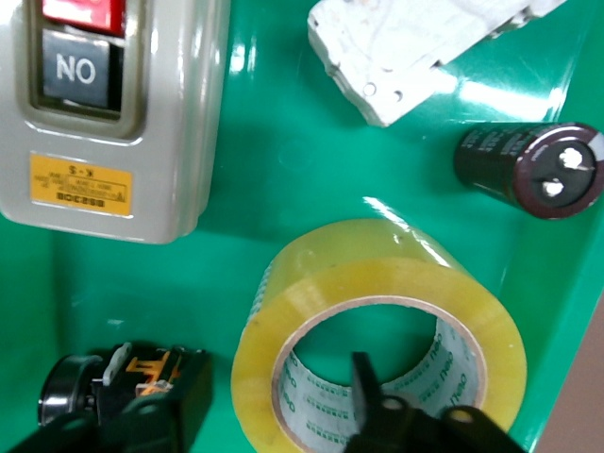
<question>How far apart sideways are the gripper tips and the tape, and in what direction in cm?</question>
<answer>2.5 cm to the right</answer>
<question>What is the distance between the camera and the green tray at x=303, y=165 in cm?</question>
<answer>15.9 cm</answer>
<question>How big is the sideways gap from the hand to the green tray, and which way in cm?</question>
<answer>1.0 cm to the right</answer>
